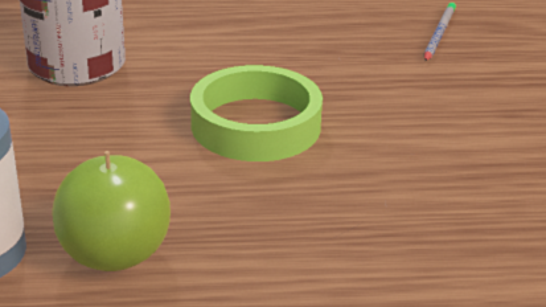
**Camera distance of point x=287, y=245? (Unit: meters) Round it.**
About 0.53 m

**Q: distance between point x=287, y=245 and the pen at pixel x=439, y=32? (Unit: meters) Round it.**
About 0.31 m

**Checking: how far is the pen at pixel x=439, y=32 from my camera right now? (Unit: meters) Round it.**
About 0.76 m

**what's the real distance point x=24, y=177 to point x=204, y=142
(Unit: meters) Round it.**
About 0.12 m

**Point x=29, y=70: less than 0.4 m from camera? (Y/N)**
N

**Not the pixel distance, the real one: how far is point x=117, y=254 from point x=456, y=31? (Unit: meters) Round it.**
About 0.42 m

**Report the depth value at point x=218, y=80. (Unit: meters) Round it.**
About 0.65 m

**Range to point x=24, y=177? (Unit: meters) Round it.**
About 0.58 m

